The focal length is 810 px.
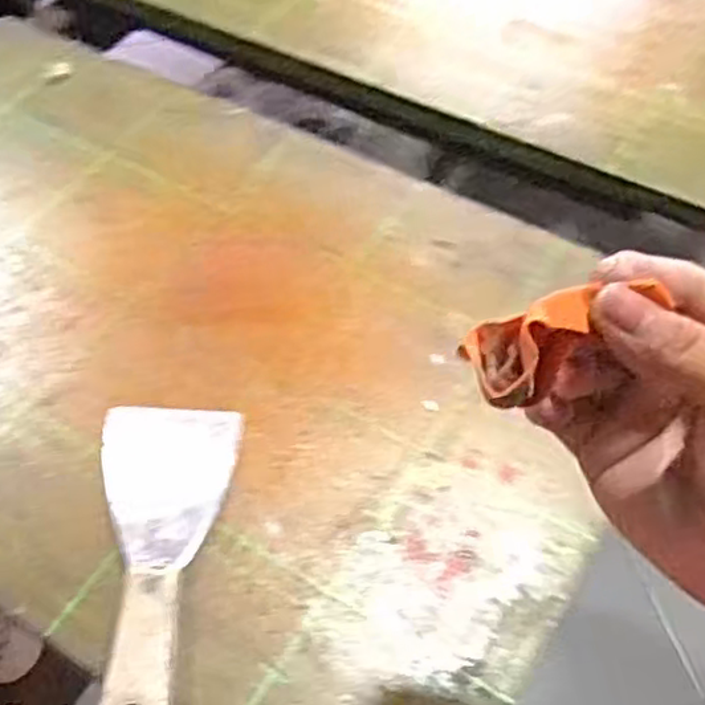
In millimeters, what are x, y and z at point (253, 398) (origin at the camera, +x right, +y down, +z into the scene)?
(-59, 28, 467)

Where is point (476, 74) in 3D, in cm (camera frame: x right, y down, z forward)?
(8.8, -20.9, 69.5)

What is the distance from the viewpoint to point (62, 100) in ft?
1.992

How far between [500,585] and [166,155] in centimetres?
37.3

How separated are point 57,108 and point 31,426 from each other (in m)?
0.278

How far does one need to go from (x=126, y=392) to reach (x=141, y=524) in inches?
3.62

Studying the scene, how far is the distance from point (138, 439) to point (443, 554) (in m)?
0.173

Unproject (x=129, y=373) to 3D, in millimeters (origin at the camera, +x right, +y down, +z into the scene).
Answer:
(-133, 13, 466)

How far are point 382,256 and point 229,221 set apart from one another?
0.103 metres

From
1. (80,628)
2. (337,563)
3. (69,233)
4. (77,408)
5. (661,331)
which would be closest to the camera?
(661,331)

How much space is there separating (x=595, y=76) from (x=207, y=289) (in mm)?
367

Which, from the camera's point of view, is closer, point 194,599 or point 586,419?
point 586,419

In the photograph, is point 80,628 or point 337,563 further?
point 337,563

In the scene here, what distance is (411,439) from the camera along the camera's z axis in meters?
0.458

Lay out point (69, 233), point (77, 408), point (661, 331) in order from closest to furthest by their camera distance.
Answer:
point (661, 331)
point (77, 408)
point (69, 233)

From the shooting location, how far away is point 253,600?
384 mm

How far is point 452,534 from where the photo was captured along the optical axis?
0.422 metres

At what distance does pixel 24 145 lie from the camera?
0.579 metres

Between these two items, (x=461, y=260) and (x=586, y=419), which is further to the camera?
(x=461, y=260)

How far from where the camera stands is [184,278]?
51.8 centimetres

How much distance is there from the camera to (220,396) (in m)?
0.465

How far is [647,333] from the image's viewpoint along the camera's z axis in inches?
9.60

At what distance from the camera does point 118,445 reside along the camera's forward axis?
0.429 m
